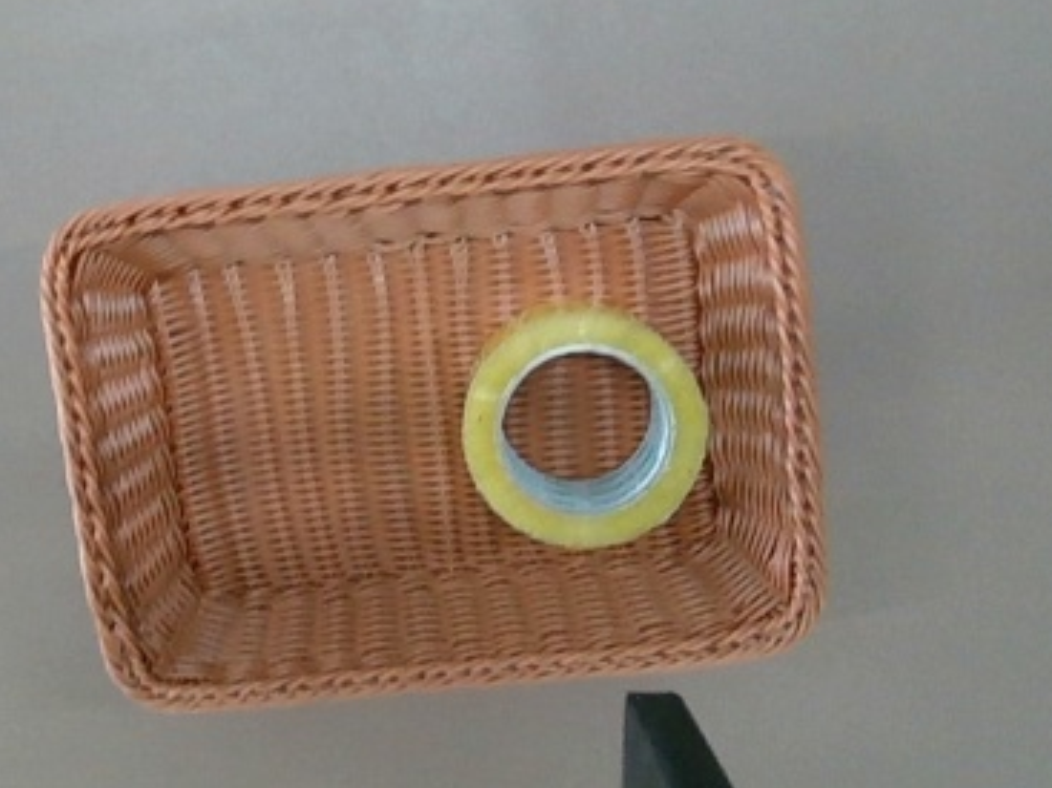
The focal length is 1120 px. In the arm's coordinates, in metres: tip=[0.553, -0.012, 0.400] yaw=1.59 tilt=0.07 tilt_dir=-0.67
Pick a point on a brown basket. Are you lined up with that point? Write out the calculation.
Brown basket: pixel (268, 345)
Going straight down, the gripper lands at: (387, 306)
Gap right in the image ~ -0.061 m
Gap up in the image ~ -0.018 m
Image right, in the arm's axes = (cos(yaw), sin(yaw)) = (cos(1.59), sin(1.59)) = (-0.019, 1.000)
Image up, in the arm's axes = (-sin(yaw), cos(yaw)) = (-1.000, -0.019)
Move = gap right * image right + gap up * image up = -0.061 * (-0.019, 1.000) + (-0.018) * (-1.000, -0.019) = (0.019, -0.061) m
New position = tip + move = (0.553, -0.012) + (0.019, -0.061) = (0.572, -0.073) m
Length of the move = sqrt(0.019**2 + (-0.061)**2) = 0.064 m
Lined up (within 0.02 m)? 0.064 >= 0.02, so no
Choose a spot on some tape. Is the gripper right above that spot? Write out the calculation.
Tape: pixel (574, 514)
Going straight down, the gripper lands at: (387, 306)
Gap right in the image ~ 0.087 m
Gap up in the image ~ -0.092 m
Image right, in the arm's axes = (cos(yaw), sin(yaw)) = (cos(1.59), sin(1.59)) = (-0.019, 1.000)
Image up, in the arm's axes = (-sin(yaw), cos(yaw)) = (-1.000, -0.019)
Move = gap right * image right + gap up * image up = 0.087 * (-0.019, 1.000) + (-0.092) * (-1.000, -0.019) = (0.090, 0.089) m
New position = tip + move = (0.553, -0.012) + (0.090, 0.089) = (0.643, 0.077) m
Length of the move = sqrt(0.090**2 + 0.089**2) = 0.127 m
Lined up (within 0.02 m)? 0.127 >= 0.02, so no
